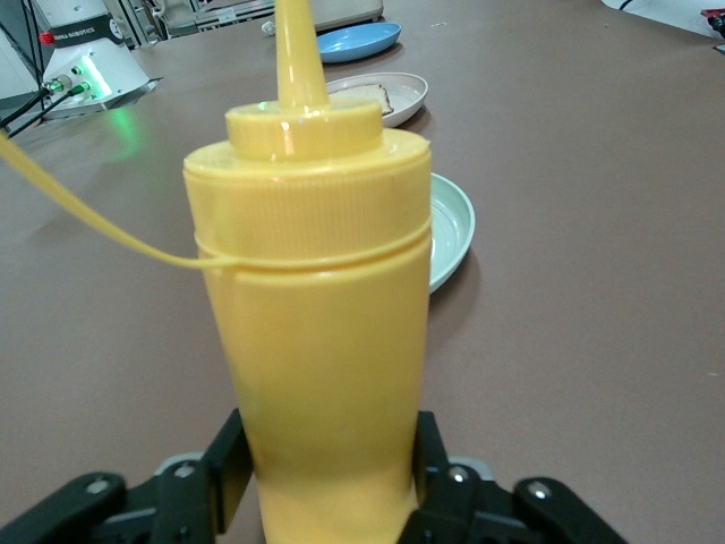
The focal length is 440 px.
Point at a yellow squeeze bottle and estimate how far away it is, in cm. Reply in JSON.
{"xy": [313, 197], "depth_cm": 7.9}
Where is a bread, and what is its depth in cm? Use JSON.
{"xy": [374, 91], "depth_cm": 60.5}
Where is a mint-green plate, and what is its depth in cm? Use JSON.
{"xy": [454, 218], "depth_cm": 34.1}
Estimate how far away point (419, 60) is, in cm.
73.7
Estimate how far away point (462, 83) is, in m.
0.614
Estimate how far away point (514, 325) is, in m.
0.265
